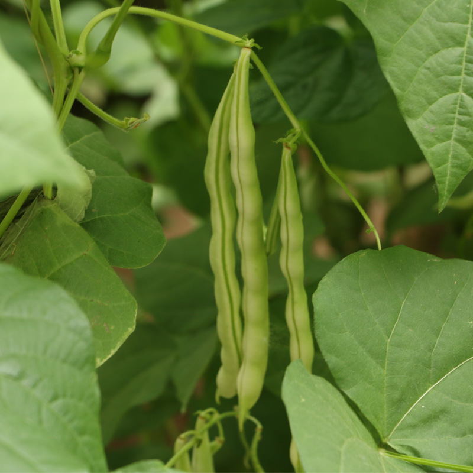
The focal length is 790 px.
Question: How far into the scene is the green bean pod @ 249,245, counting from the camera (millimetres)?
Answer: About 294mm.

Question: Depth of the green stem @ 262,70 from the viewer (millimetres)?
Answer: About 278mm.

Question: Can you tell how far the young leaf @ 115,200 is from the camera (millimetres)?
Answer: About 310mm.

Question: Tell me the distance from the viewpoint to the point at 381,152. Give it in millimetres.
Answer: About 461mm.

Question: Camera-to-point at 462,371 range (millimetres)?
Answer: About 283mm.

Question: Answer this for the image: the point at 385,130 closer to the camera than the point at 388,316? Write 1 for yes and 0 for no.
Answer: 0

